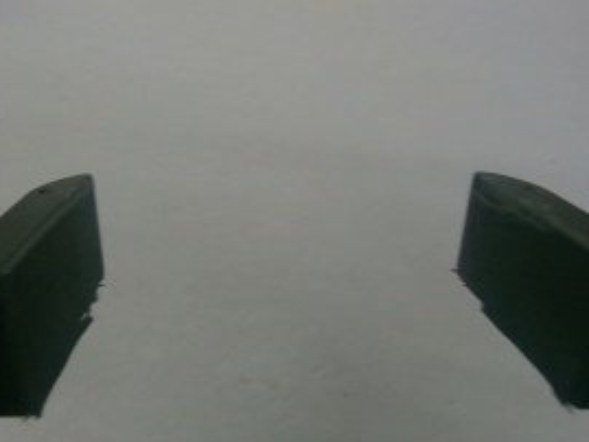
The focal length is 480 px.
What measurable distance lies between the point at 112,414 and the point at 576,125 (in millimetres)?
191

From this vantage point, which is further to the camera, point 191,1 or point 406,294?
point 191,1

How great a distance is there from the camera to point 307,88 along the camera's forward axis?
195 mm

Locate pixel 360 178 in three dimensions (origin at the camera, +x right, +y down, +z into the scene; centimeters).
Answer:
(2.3, -1.5, 17.1)

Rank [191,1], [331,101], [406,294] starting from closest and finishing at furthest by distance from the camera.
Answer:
[406,294] < [331,101] < [191,1]

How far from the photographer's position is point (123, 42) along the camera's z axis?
0.204m

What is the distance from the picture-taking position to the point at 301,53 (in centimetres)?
20.6

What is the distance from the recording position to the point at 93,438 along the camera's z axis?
0.121m

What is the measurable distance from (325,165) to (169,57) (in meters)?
0.087

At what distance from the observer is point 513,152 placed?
0.182 m

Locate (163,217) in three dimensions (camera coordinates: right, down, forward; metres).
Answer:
(-0.045, -0.001, 0.158)

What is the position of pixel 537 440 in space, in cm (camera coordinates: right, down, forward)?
(6.2, 5.6, 13.0)

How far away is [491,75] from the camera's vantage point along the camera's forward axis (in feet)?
0.668

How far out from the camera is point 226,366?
0.133 m

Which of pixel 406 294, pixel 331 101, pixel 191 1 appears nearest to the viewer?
pixel 406 294

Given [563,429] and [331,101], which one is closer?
[563,429]

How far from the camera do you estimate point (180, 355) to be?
134mm

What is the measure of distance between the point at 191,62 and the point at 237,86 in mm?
25

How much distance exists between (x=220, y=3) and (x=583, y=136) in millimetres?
165

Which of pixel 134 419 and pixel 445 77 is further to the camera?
pixel 445 77

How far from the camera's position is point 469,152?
181mm
